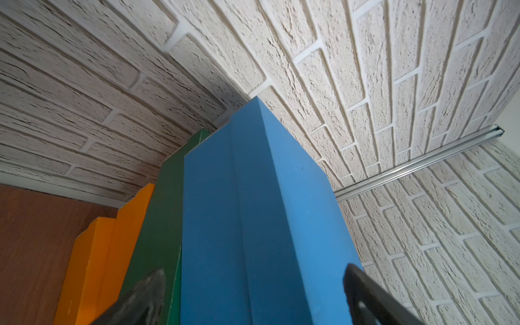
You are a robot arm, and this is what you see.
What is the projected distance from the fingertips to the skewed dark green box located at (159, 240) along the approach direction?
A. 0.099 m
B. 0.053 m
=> A
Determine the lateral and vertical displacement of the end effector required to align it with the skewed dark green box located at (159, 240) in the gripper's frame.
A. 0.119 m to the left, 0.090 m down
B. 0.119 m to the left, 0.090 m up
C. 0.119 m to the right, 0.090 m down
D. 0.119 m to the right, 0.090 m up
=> A
